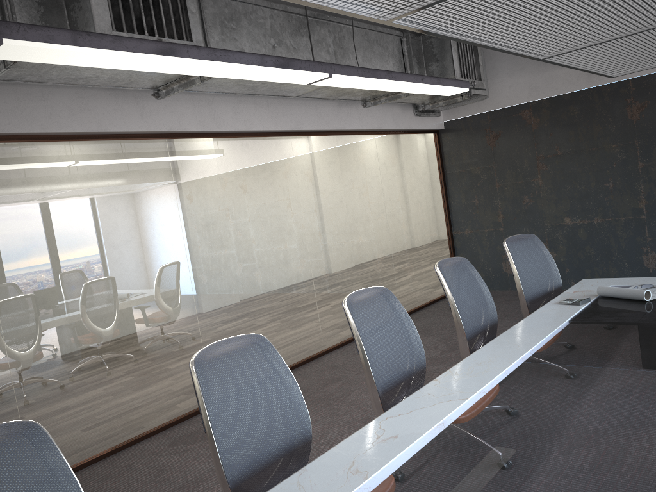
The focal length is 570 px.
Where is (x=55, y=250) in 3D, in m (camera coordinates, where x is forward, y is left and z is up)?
(4.12, 1.98, -0.03)

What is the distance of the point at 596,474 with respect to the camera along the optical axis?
1.68 metres

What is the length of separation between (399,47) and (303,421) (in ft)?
14.7

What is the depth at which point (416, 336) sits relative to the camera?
3115 mm

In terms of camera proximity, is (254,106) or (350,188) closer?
(254,106)

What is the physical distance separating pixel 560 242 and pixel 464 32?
223 inches

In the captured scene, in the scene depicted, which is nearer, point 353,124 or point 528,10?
point 528,10

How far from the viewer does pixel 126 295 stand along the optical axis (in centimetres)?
452

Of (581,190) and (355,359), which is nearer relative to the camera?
(355,359)

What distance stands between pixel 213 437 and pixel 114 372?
8.74 feet

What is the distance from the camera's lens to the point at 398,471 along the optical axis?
188 cm

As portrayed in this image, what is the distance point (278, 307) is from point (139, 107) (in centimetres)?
235

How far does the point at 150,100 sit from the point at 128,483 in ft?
9.55

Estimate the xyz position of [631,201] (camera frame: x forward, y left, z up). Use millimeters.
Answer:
(6913, -3699, 542)

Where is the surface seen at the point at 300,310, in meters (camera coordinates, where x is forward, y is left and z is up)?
(6.01, 0.29, -0.68)

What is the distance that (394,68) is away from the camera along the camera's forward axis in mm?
5722

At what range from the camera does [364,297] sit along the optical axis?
2991 millimetres

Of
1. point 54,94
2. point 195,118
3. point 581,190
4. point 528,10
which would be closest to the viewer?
point 528,10

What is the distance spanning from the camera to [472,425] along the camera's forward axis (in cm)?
214

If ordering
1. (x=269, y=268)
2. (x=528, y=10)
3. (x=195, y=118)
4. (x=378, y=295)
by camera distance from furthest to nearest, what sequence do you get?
(x=269, y=268) → (x=195, y=118) → (x=378, y=295) → (x=528, y=10)

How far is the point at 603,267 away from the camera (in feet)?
23.8

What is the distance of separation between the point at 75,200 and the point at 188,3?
5.79ft

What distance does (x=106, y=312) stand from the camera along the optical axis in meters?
4.39
